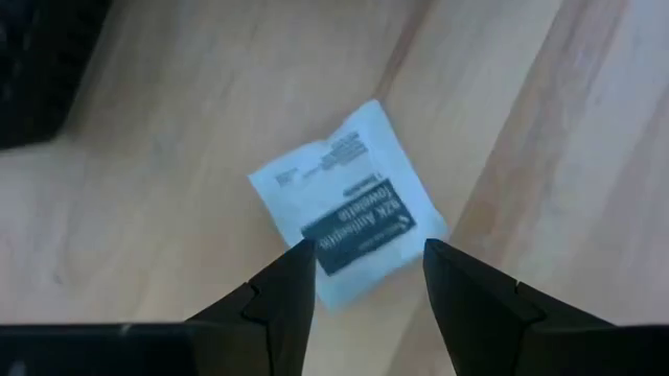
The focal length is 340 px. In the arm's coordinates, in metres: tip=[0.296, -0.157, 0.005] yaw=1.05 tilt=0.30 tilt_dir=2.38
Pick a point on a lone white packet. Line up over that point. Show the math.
Lone white packet: pixel (348, 217)
Where the gripper would land: (362, 242)
Gap right in the picture ≈ -0.005 m
Gap up in the picture ≈ 0.009 m
Picture right, in the arm's axes = (cos(yaw), sin(yaw)) = (cos(1.05), sin(1.05)) = (0.498, 0.867)
Picture up, in the arm's axes = (-sin(yaw), cos(yaw)) = (-0.867, 0.498)
Move = gap right × picture right + gap up × picture up = -0.005 × (0.498, 0.867) + 0.009 × (-0.867, 0.498) = (-0.010, 0.000) m
New position = tip + move = (0.296, -0.157) + (-0.010, 0.000) = (0.286, -0.157) m
Length of the move = √((-0.010)² + 0.000²) = 0.010 m
Lined up before the move (within 0.02 m)? 0.010 < 0.02, so yes
